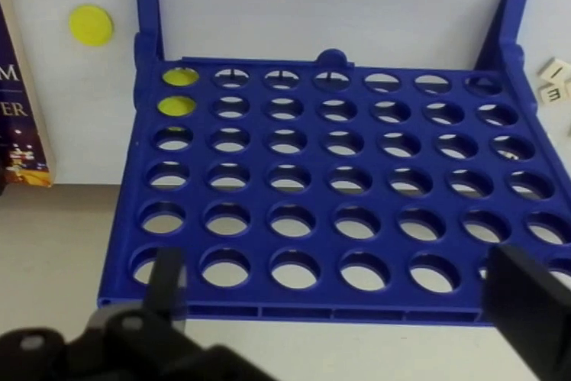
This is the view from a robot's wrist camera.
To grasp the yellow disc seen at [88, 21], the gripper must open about 0.033 metres.
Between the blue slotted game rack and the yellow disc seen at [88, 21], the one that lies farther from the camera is the yellow disc.
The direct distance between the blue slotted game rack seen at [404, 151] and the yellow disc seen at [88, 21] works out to 0.250 metres.
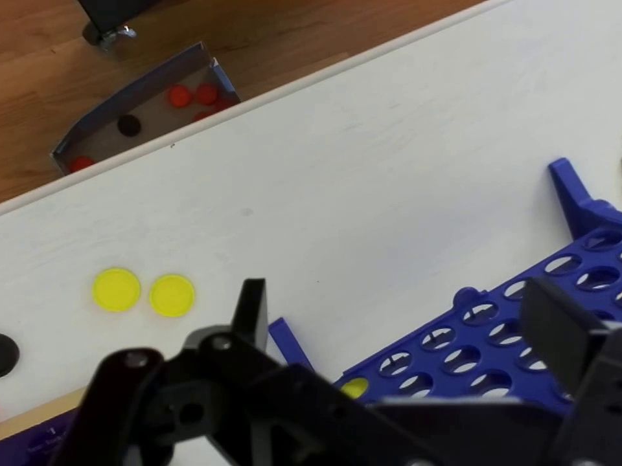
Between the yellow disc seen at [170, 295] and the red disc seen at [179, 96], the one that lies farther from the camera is the red disc.
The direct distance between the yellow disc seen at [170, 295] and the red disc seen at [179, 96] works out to 0.443 metres.
